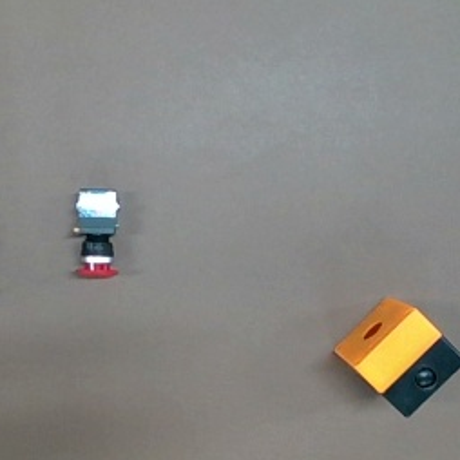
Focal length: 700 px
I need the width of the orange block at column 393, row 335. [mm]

~71 millimetres.

